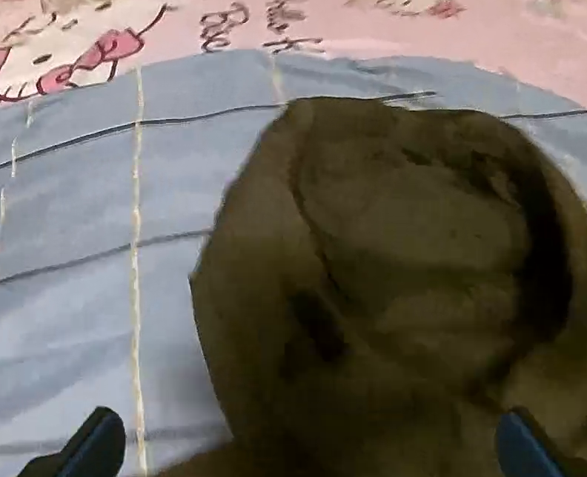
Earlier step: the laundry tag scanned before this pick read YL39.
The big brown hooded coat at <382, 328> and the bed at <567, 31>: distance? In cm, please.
70.0
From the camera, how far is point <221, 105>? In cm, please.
48.5
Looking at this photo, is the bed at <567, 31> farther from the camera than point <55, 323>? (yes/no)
yes
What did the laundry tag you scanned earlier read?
YL39
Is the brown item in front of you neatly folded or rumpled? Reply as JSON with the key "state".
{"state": "rumpled"}
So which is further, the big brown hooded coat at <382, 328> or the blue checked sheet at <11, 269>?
blue checked sheet
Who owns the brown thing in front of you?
Can't tell from the photo.
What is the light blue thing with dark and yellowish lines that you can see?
It is a checked fabric sheet.
